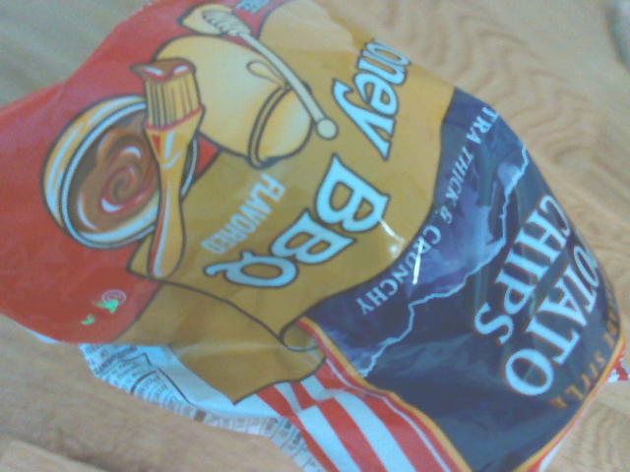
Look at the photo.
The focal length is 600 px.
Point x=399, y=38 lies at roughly 29.4 centimeters from the camera.
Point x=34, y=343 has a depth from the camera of 19.2 centimeters.
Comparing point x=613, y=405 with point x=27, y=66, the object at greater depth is point x=613, y=405.
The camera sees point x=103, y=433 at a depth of 19.7 centimeters.
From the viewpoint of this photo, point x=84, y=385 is 19.7 centimeters away.
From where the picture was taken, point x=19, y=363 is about 18.9 centimeters away.
